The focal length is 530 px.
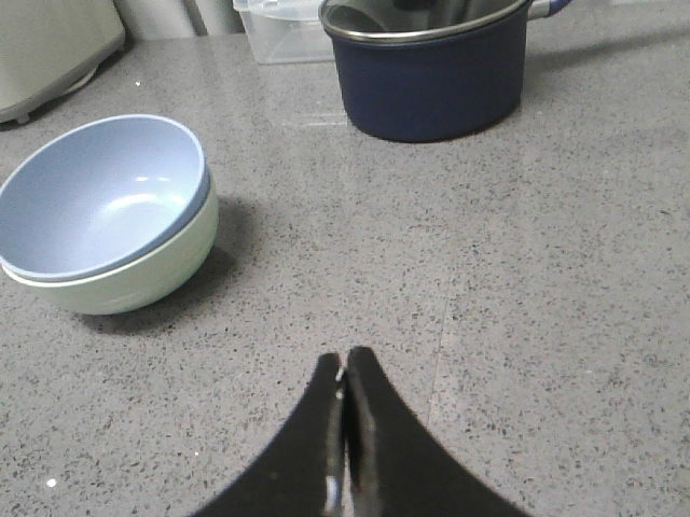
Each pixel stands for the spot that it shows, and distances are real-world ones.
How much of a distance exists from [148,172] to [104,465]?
201 mm

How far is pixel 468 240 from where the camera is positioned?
34.3 centimetres

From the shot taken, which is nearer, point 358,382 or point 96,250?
point 358,382

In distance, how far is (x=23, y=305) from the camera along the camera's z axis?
0.37m

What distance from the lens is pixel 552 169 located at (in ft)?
1.26

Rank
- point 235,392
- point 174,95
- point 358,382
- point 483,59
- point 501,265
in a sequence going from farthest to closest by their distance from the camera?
point 174,95 → point 483,59 → point 501,265 → point 235,392 → point 358,382

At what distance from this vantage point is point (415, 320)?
0.30 metres

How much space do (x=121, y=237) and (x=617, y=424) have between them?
31.7cm

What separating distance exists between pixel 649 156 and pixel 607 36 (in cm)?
21.3

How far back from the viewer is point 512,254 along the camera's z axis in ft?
1.07

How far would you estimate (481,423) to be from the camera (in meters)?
0.25

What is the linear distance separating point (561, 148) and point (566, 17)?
0.25 meters

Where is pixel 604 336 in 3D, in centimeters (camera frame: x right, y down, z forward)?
(13.4, 4.6, 27.4)

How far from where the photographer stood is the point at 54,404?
11.86 inches

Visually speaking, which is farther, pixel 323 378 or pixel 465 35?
pixel 465 35

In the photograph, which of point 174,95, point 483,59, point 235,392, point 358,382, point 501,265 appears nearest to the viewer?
point 358,382

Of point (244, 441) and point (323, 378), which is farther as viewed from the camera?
point (244, 441)

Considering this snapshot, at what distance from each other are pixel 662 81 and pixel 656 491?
359mm

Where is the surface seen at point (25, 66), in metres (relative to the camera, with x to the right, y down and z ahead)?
(-0.345, -0.196, 0.583)

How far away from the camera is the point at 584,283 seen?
0.30m

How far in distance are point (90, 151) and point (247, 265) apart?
136 mm

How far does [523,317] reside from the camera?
29.1 cm

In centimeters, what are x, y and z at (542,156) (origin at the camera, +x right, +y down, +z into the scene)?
(15.0, -6.7, 39.7)
